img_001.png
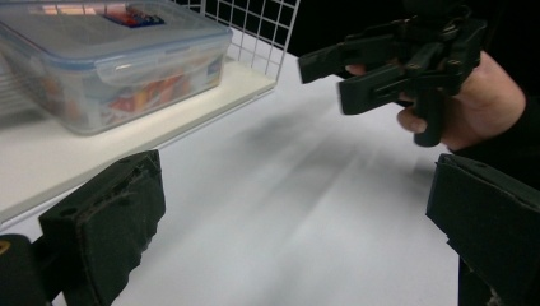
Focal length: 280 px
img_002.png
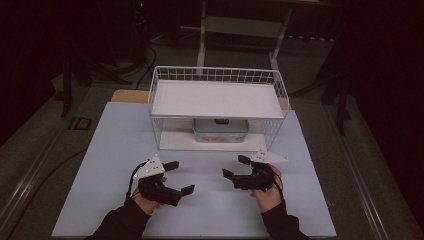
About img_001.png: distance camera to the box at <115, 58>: 0.207 meters
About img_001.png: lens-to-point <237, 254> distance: 0.197 meters
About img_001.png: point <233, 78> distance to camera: 0.382 meters
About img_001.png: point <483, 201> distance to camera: 0.070 meters
